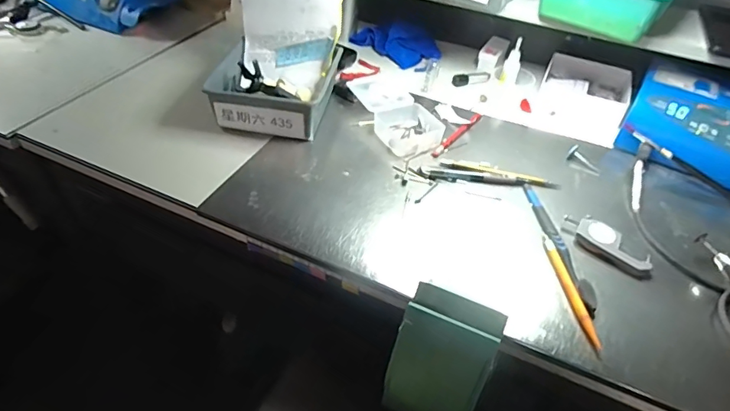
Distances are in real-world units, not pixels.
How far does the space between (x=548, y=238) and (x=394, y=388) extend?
245mm

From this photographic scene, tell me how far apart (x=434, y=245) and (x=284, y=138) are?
25.6cm

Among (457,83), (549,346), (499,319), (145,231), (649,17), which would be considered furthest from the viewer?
(145,231)

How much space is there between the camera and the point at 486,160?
0.624 m

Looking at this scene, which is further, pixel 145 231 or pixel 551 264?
pixel 145 231

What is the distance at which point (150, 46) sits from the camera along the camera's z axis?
0.810 m

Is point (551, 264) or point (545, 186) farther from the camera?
point (545, 186)

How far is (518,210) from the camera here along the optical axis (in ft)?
1.839

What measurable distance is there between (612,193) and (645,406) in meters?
0.263

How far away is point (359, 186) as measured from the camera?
57.4 cm

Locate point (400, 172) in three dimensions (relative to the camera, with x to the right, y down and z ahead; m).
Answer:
(0.045, -0.041, 0.597)

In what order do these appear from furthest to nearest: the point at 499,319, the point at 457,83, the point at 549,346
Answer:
the point at 457,83, the point at 549,346, the point at 499,319

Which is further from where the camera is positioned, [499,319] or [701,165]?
[701,165]

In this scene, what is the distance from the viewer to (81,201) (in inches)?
34.61

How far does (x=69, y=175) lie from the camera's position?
801 mm

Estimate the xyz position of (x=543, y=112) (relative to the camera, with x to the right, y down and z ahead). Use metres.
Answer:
(0.274, -0.144, 0.734)

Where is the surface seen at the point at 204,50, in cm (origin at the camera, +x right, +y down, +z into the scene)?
(-28.3, -27.2, 82.4)

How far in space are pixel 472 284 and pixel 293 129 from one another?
0.997ft

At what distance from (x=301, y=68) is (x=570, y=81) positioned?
0.432m

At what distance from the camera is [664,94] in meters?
0.641

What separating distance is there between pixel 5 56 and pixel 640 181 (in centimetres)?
95.0

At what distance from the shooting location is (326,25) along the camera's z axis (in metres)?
0.677

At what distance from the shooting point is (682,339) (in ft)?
1.463
